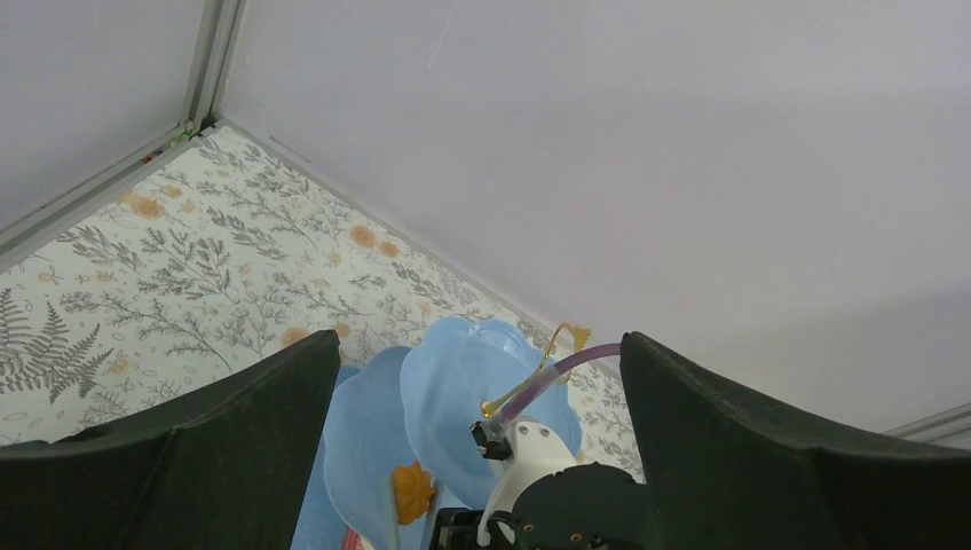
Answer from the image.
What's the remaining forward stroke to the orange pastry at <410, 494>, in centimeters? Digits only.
2.9
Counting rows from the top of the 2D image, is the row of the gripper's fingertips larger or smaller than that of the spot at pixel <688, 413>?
smaller
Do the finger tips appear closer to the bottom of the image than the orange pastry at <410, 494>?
no
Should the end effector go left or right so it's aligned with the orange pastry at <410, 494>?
left
